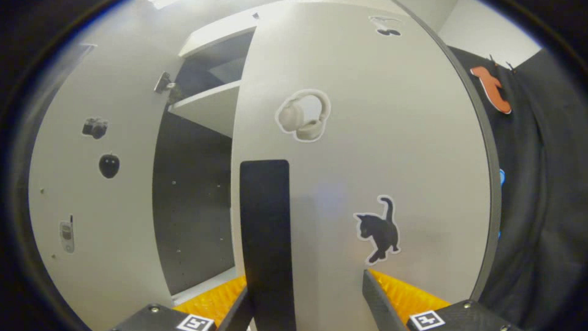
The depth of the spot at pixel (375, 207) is 0.140 metres.
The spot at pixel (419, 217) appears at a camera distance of 0.131 metres.
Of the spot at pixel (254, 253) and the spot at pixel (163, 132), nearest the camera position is the spot at pixel (254, 253).
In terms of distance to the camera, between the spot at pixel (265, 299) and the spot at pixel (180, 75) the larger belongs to the spot at pixel (180, 75).
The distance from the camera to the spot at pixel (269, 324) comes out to 0.096 metres.
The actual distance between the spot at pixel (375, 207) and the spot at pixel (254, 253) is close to 0.099 metres.
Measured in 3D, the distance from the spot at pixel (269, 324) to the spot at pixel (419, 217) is 0.154 metres.
